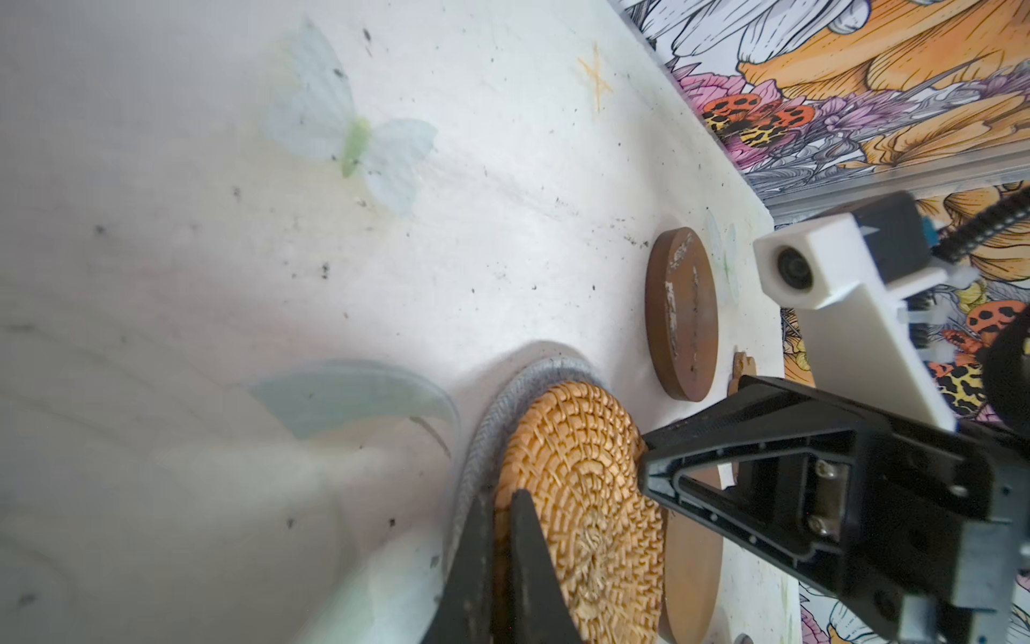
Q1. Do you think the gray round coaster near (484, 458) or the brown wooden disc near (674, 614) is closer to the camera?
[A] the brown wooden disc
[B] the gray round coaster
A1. [B] the gray round coaster

